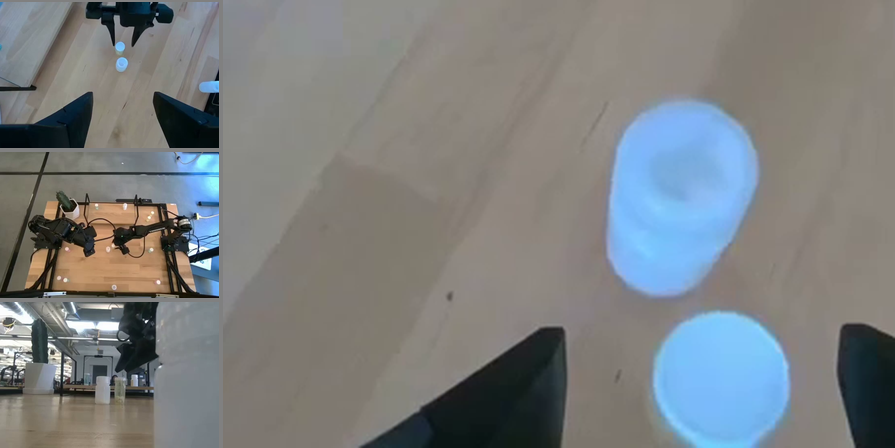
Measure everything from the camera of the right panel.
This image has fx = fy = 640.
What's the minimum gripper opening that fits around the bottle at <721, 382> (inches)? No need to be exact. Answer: It's about 1 inch across.
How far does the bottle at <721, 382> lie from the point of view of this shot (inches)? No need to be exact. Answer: I'd say 5 inches.
